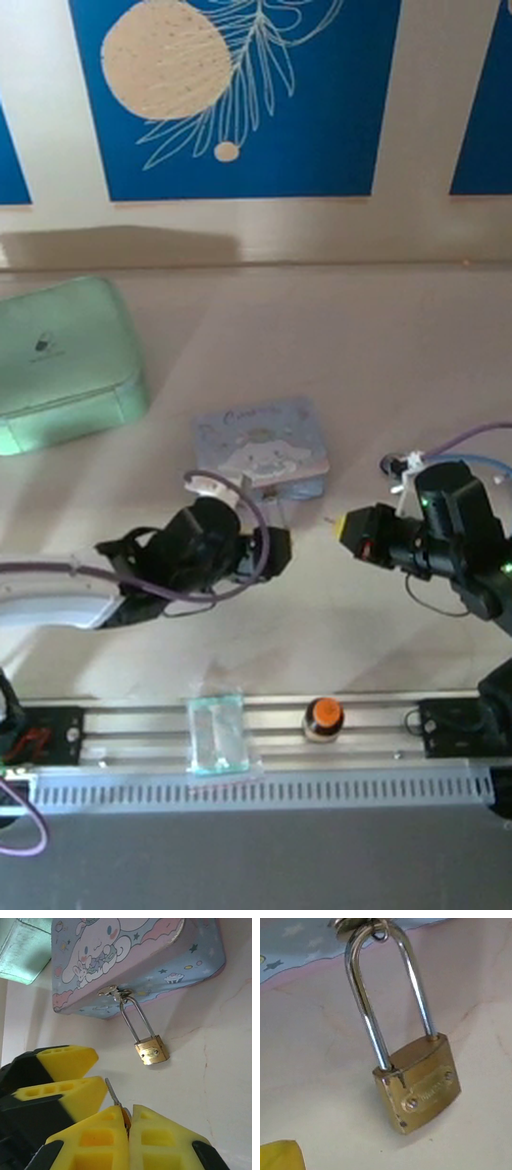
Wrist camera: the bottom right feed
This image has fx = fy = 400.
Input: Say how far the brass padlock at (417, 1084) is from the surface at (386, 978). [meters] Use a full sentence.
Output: The distance separating the brass padlock at (417, 1084) and the surface at (386, 978) is roughly 0.049 m.
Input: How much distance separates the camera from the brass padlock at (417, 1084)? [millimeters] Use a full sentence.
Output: Measured from the camera, the brass padlock at (417, 1084) is 139 mm away.
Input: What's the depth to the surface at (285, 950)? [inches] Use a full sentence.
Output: In camera coordinates, the surface at (285, 950) has a depth of 4.6 in.
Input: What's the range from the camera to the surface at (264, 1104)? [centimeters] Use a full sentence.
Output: In camera coordinates, the surface at (264, 1104) has a depth of 13.9 cm.
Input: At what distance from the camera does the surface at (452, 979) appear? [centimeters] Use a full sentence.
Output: Along the camera's viewing axis, the surface at (452, 979) is 17.6 cm out.
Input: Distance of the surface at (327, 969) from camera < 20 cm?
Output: Yes
